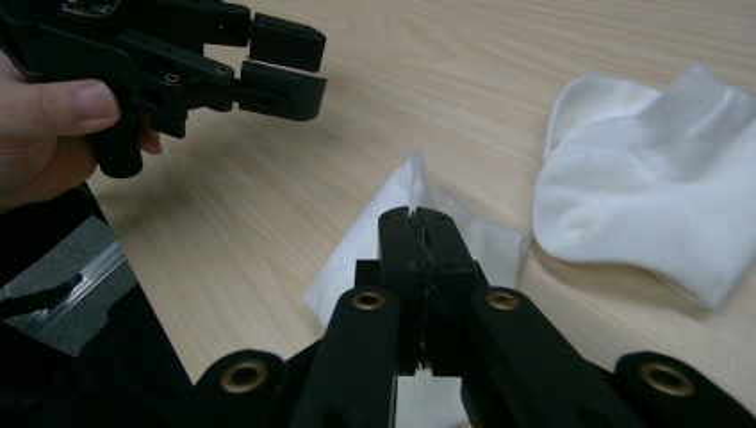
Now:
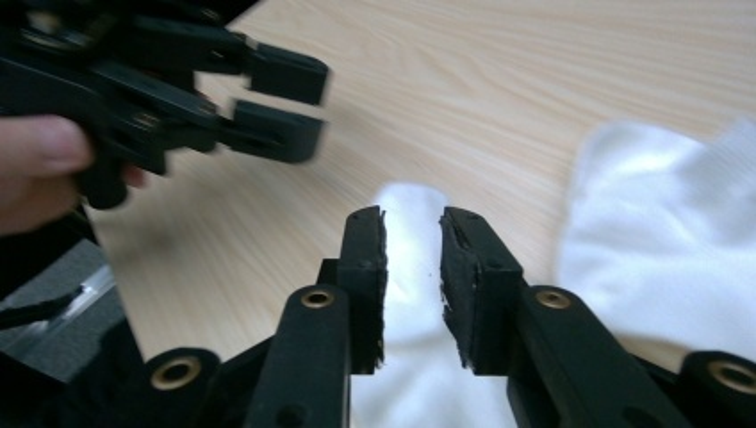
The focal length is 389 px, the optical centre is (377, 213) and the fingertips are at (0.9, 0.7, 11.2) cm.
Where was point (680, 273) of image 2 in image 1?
[641, 207]
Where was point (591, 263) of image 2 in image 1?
[562, 203]
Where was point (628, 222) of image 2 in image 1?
[596, 164]
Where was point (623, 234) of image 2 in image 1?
[591, 176]
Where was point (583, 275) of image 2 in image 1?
[556, 214]
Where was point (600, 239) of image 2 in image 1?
[571, 181]
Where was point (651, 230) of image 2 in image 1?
[616, 171]
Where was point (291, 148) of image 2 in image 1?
[297, 107]
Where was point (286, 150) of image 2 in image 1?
[292, 108]
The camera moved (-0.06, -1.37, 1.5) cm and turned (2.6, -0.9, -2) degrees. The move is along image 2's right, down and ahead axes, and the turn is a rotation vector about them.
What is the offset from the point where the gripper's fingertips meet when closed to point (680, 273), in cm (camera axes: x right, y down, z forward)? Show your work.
Same point in image 1: (641, 207)
Lens distortion: small
Without the rotation = (641, 207) rotated by (-2.6, 0.9, 2) degrees = (650, 234)
Disparity in y = 234 - 273 = -39 px
Pixels from centre = 234 - 213 = 21 px
Depth = (focal length * move down - pixels from centre * move ahead) / disparity = (389 * (-1.37) - 21 * 1.5) / (-39) = (-532.93 - 31.5) / (-39) = -564.43 / (-39) = 14.5 cm
Right of the camera = (x - centre x) * depth / focal length = (680 - 377) * 14.5 / 389 = 11.3 cm
Down from the camera = (y - centre y) * depth / focal length = (273 - 213) * 14.5 / 389 = 2.2 cm
From the fingertips = (right, down, depth) - fingertips = (11.3, 2.2, 14.5) - (0.9, 0.7, 11.2) = (10.4, 1.5, 3.3) cm
Is that point where the fingertips would close? no
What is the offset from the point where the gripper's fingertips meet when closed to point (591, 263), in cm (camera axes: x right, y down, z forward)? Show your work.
Same point in image 1: (562, 203)
Lens distortion: small
Without the rotation = (562, 203) rotated by (-2.6, 0.9, 2) degrees = (570, 227)
Disparity in y = 227 - 263 = -36 px
Pixels from centre = 227 - 213 = 14 px
Depth = (focal length * move down - pixels from centre * move ahead) / disparity = (389 * (-1.37) - 14 * 1.5) / (-36) = (-532.93 - 21) / (-36) = -553.93 / (-36) = 15.4 cm
Right of the camera = (x - centre x) * depth / focal length = (591 - 377) * 15.4 / 389 = 8.5 cm
Down from the camera = (y - centre y) * depth / focal length = (263 - 213) * 15.4 / 389 = 2.0 cm
From the fingertips = (right, down, depth) - fingertips = (8.5, 2.0, 15.4) - (0.9, 0.7, 11.2) = (7.6, 1.3, 4.2) cm
Is that point where the fingertips would close? no
